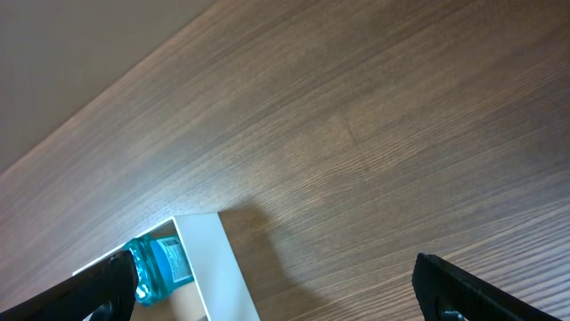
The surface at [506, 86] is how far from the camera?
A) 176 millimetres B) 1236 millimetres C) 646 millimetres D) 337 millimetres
D
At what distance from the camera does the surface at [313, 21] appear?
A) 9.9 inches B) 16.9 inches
B
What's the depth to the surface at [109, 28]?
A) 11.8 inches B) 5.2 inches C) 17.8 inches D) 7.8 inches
C
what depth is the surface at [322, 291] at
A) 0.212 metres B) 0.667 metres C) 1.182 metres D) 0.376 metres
D
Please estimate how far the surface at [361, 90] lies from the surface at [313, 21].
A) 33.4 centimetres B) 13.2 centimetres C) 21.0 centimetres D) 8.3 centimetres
B
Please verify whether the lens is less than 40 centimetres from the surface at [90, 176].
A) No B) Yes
A
